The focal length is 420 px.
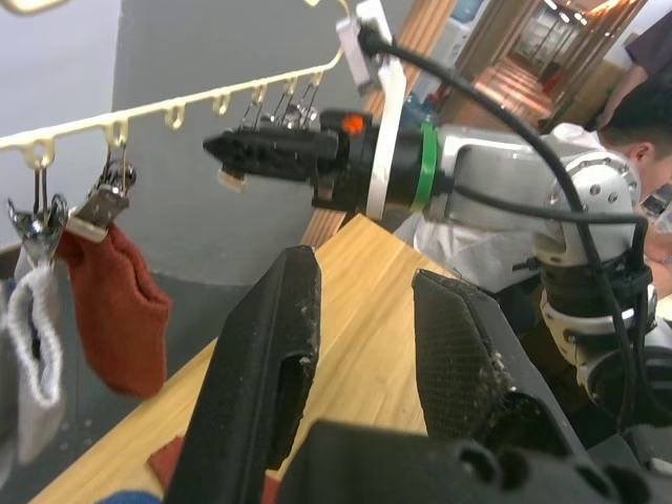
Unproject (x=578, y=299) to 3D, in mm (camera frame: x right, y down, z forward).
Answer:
(155, 31, 264)

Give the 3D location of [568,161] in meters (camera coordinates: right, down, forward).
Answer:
(0.129, -0.050, 0.228)

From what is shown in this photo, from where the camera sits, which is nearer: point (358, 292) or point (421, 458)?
point (421, 458)

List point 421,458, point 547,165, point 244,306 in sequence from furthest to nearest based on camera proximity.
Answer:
point 547,165 → point 244,306 → point 421,458

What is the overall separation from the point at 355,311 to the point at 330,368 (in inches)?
3.60

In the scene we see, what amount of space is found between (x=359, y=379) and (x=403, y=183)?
0.270m

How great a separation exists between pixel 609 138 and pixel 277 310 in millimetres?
1003

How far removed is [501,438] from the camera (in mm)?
62

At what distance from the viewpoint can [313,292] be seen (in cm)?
7.8

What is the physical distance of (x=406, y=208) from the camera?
253mm

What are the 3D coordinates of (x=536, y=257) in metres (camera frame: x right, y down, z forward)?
(0.136, 0.004, 0.281)

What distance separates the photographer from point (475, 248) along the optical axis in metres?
0.942

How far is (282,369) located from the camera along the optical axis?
64 mm

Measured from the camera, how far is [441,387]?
76mm

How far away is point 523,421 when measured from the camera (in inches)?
2.41

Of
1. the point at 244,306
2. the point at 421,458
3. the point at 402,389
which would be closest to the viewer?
the point at 421,458

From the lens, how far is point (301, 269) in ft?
0.279

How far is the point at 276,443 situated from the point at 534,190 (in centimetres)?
21.7

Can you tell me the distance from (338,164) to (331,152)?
0.013 metres

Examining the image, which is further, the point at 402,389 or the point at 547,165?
the point at 402,389

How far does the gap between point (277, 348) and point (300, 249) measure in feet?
0.115

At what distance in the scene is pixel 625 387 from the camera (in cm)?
27.2

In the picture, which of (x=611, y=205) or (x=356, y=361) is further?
(x=356, y=361)
